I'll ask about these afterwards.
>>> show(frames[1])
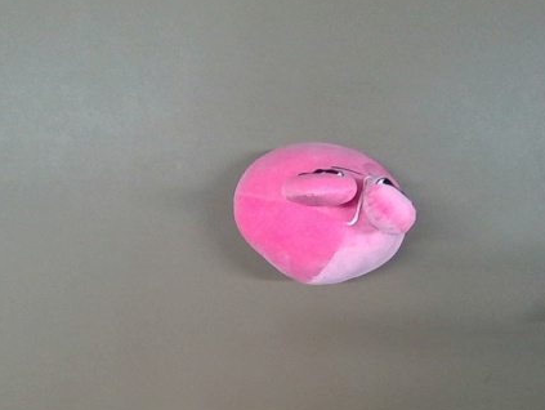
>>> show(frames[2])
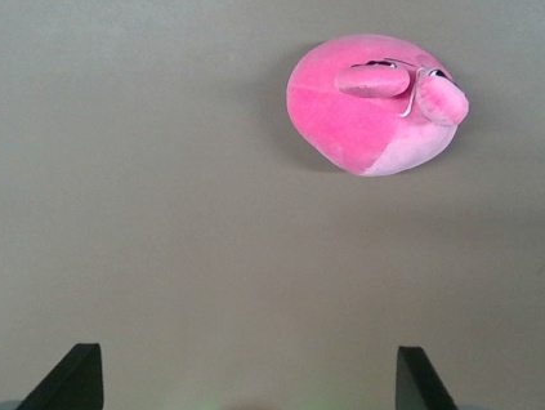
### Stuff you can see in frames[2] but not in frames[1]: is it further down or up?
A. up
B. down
B.

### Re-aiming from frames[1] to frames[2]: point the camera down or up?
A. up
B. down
B.

